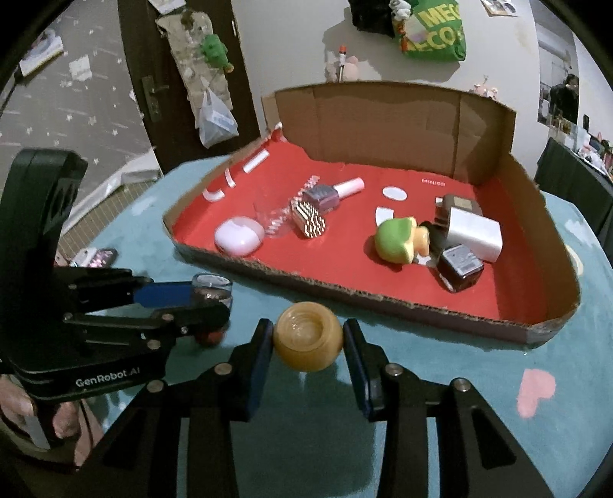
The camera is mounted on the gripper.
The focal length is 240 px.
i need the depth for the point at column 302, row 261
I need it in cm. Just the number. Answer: 21.5
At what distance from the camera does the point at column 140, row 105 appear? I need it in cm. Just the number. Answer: 65.3
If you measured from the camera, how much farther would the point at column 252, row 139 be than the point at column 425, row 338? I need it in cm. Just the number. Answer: 125.1
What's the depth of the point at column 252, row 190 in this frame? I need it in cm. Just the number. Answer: 29.4
